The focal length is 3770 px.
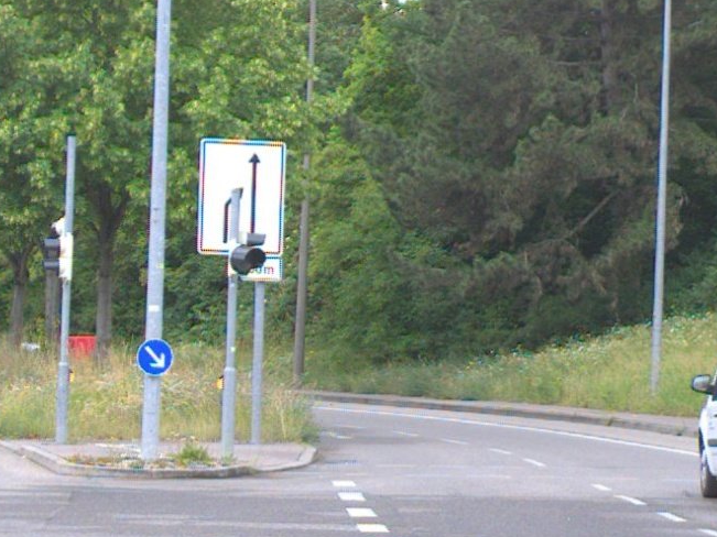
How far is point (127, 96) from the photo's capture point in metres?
61.7

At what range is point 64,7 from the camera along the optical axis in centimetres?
6314

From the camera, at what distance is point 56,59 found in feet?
202

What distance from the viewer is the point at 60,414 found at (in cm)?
5456

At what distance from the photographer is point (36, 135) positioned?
60423 mm

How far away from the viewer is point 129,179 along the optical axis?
63.6 metres

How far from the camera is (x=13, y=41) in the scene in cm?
6117
